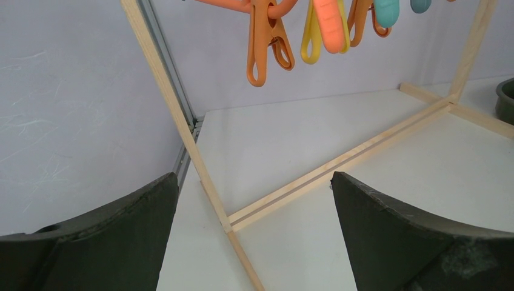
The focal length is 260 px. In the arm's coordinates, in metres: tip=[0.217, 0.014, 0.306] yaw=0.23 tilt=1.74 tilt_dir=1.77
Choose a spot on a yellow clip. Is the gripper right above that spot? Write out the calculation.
Yellow clip: at (311, 26)
Going straight down, the gripper lands: below the picture
Error right in the picture ≈ 0.048 m
Error up in the picture ≈ 0.095 m
Picture right, in the arm's axes = (cos(yaw), sin(yaw)) = (cos(0.23), sin(0.23)) = (0.974, 0.228)
Picture up, in the arm's axes = (-sin(yaw), cos(yaw)) = (-0.228, 0.974)
Move = error right * picture right + error up * picture up = 0.048 * (0.974, 0.228) + 0.095 * (-0.228, 0.974) = (0.025, 0.103) m
Target = tip + move = (0.217, 0.014) + (0.025, 0.103) = (0.242, 0.117) m
Distance to move = sqrt(0.025^2 + 0.103^2) = 0.106 m
Lined up (within 0.02 m)? 0.106 >= 0.02, so no
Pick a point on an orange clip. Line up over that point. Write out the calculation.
Orange clip: at (261, 27)
Going straight down, the gripper lands: below the picture
Error right in the picture ≈ 0.012 m
Error up in the picture ≈ 0.117 m
Picture right, in the arm's axes = (cos(yaw), sin(yaw)) = (cos(0.23), sin(0.23)) = (0.974, 0.228)
Picture up, in the arm's axes = (-sin(yaw), cos(yaw)) = (-0.228, 0.974)
Move = error right * picture right + error up * picture up = 0.012 * (0.974, 0.228) + 0.117 * (-0.228, 0.974) = (-0.015, 0.117) m
Target = tip + move = (0.217, 0.014) + (-0.015, 0.117) = (0.202, 0.131) m
Distance to move = sqrt((-0.015)^2 + 0.117^2) = 0.118 m
Lined up before moving (within 0.02 m)? 0.118 >= 0.02, so no
